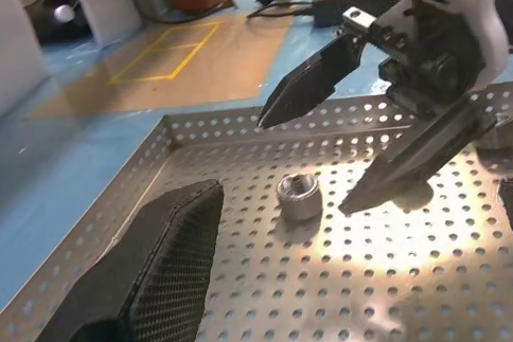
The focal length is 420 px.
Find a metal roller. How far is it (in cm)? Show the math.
Location: (299, 196)
Edge pixels: (295, 173), (303, 221)
Size in the image = √((303 − 295)² + (221 − 173)²) = 49 px
True size ≈ 3.8 cm
Depth = focal length × true size / size in the image = 420 × 3.8 / 49 = 32.6 cm
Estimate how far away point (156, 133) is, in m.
0.42
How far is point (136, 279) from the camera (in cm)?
6.3
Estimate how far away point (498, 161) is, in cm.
34.8
